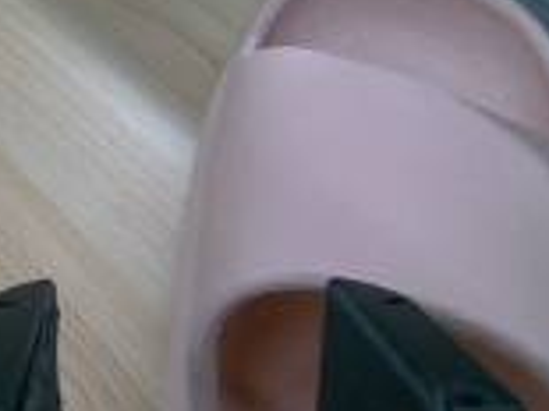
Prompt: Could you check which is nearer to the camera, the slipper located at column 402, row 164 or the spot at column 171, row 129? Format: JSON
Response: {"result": "slipper located at column 402, row 164"}

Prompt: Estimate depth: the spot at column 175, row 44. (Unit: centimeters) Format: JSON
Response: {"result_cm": 25.3}

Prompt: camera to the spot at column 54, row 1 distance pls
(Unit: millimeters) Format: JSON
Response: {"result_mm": 257}

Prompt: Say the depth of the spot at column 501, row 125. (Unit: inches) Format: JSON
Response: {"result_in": 7.2}

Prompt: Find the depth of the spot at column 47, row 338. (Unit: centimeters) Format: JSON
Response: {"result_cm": 8.9}

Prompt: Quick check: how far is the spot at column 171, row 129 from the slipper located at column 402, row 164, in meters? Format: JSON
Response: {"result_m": 0.099}

